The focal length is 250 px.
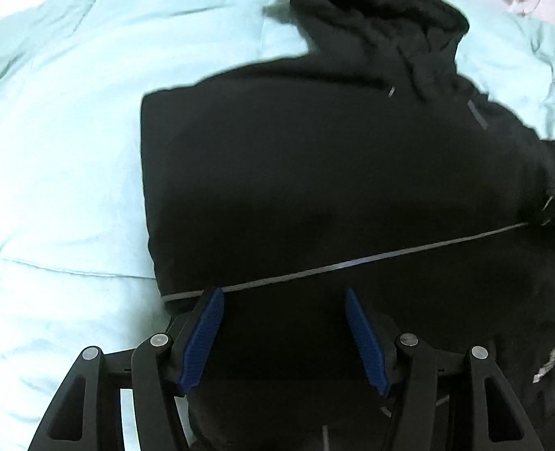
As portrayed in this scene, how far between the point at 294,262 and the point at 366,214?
52 mm

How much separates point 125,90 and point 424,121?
0.860ft

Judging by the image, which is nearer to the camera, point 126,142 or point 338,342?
point 338,342

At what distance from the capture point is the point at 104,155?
14.9cm

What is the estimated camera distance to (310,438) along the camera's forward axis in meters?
0.089

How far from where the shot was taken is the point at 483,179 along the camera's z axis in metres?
0.161

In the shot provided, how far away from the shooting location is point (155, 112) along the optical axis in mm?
152

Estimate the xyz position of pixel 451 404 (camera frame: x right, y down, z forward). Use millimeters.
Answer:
(56, 59, 53)

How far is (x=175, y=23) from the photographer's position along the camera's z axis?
0.727 feet

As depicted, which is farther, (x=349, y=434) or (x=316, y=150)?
(x=316, y=150)

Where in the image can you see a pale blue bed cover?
(47, 149)

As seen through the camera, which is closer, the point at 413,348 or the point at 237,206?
the point at 413,348

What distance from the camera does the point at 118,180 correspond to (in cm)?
14.5

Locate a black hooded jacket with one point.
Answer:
(312, 174)

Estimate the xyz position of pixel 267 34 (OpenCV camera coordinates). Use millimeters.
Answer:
(-13, -219, 232)

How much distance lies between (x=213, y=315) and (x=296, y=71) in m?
0.183

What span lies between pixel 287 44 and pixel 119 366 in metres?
0.303

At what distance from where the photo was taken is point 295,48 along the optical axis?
0.228m

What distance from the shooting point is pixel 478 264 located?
0.138 meters
